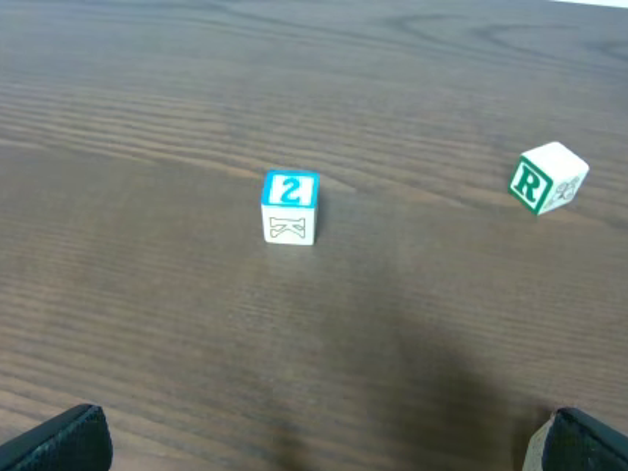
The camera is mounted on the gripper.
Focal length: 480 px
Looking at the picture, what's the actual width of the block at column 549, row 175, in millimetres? 43
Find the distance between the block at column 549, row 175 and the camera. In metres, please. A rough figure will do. 0.28
